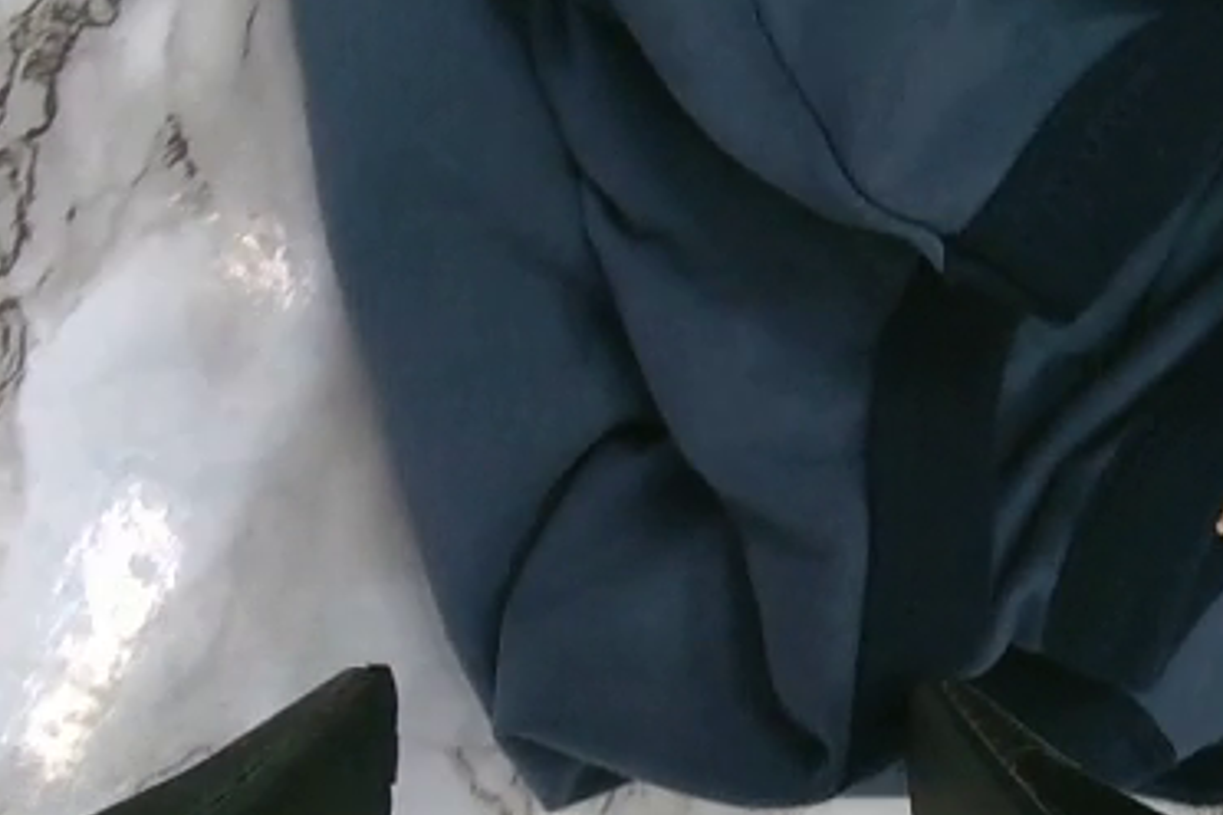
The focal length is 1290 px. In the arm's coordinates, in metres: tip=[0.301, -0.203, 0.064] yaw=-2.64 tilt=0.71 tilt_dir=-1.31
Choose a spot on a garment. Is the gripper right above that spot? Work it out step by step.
Garment: pixel (895, 162)
Going straight down, the gripper lands at: (634, 674)
Gap right in the image: about 0.023 m
Gap up in the image: about 0.059 m
Image right, in the arm's axes = (cos(yaw), sin(yaw)) = (cos(-2.64), sin(-2.64)) = (-0.877, -0.481)
Image up, in the arm's axes = (-sin(yaw), cos(yaw)) = (0.481, -0.877)
Move = gap right * image right + gap up * image up = 0.023 * (-0.877, -0.481) + 0.059 * (0.481, -0.877) = (0.008, -0.063) m
Target = tip + move = (0.301, -0.203) + (0.008, -0.063) = (0.309, -0.266) m
Distance to move = sqrt(0.008^2 + (-0.063)^2) = 0.064 m
Lined up (within 0.02 m)? 0.064 >= 0.02, so no
